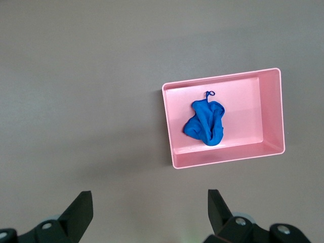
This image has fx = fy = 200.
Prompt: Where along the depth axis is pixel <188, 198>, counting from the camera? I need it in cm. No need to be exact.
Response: 67 cm

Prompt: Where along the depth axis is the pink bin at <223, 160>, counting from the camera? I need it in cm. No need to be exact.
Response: 57 cm

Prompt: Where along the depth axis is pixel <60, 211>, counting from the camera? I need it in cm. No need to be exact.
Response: 68 cm

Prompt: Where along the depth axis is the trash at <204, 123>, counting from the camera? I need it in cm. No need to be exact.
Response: 57 cm

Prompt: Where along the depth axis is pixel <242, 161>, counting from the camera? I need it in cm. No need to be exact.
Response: 65 cm

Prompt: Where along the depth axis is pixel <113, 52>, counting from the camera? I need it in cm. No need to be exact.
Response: 60 cm

